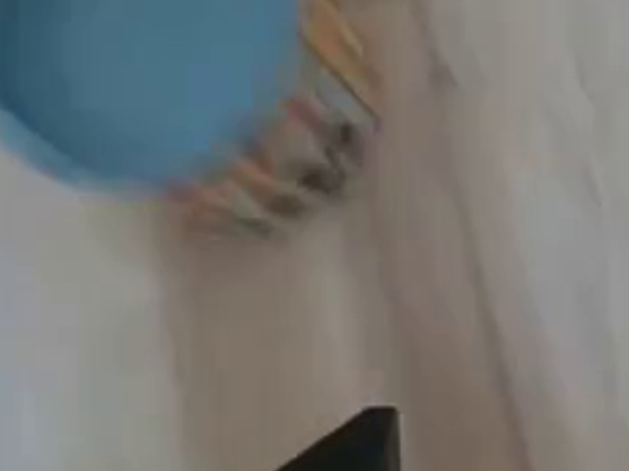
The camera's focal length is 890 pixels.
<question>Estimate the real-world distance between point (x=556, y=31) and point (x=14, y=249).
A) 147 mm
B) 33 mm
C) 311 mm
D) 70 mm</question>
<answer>A</answer>
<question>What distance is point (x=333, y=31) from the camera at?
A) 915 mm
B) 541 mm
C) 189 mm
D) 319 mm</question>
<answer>C</answer>
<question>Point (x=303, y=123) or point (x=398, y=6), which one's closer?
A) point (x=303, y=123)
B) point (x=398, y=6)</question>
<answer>A</answer>
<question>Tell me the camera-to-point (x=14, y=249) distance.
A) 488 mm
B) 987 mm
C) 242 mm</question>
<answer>C</answer>
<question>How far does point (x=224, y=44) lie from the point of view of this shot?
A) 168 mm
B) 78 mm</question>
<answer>A</answer>
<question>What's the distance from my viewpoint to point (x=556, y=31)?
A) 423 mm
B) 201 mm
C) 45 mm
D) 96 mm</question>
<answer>B</answer>
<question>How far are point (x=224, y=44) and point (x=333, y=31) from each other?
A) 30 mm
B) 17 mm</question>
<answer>A</answer>
